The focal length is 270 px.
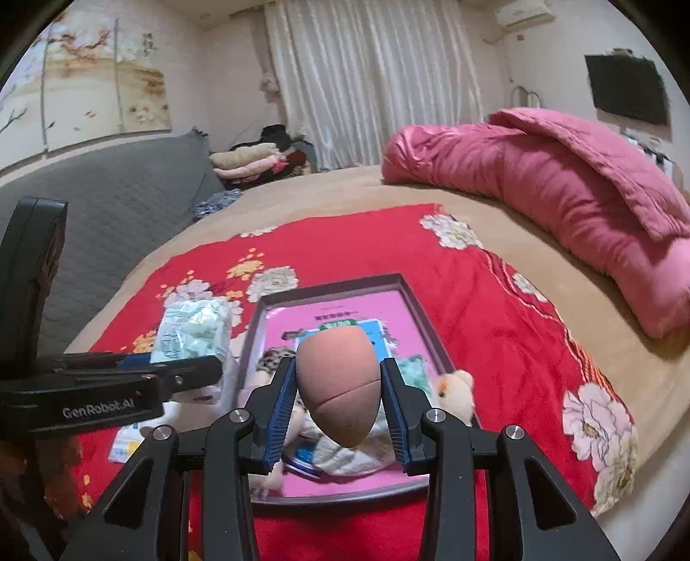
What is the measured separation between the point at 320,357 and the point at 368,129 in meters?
2.911

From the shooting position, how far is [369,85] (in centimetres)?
210.9

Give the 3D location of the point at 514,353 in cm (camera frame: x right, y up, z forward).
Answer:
(20.5, -6.9, 26.1)

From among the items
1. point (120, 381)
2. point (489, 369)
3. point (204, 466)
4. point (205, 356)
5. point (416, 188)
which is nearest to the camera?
point (204, 466)

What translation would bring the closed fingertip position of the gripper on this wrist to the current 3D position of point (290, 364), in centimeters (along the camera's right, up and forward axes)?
(-2.2, 0.8, -2.3)

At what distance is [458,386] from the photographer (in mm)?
200

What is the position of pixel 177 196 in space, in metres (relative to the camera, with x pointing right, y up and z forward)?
(-0.898, 0.543, 1.188)

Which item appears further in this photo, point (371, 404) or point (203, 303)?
point (203, 303)

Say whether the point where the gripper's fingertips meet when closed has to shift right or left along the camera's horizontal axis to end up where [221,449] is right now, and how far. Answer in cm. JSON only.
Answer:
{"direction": "left", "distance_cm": 3.4}

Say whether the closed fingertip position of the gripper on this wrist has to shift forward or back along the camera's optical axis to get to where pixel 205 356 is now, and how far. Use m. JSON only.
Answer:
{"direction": "forward", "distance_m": 0.019}

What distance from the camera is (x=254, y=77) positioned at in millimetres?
2004

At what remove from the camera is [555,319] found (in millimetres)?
283

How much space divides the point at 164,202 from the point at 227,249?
78.6cm

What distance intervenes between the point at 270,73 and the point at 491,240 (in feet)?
9.304

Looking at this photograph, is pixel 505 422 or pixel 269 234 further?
pixel 269 234

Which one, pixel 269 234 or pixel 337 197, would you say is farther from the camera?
pixel 337 197

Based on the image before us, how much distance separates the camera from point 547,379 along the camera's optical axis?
0.216 meters

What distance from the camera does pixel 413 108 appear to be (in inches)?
88.66

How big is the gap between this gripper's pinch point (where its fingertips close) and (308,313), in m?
0.268

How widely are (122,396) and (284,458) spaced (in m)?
0.171

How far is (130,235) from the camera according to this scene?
834 millimetres

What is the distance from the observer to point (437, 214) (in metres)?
0.661

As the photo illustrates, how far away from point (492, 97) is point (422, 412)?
362.0 cm

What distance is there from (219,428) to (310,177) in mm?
1722

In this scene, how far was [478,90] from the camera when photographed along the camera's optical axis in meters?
2.077

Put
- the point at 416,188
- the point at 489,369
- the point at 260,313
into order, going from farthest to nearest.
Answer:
the point at 416,188
the point at 260,313
the point at 489,369

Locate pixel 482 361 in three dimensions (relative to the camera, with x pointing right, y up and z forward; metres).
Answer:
(0.160, -0.074, 0.262)
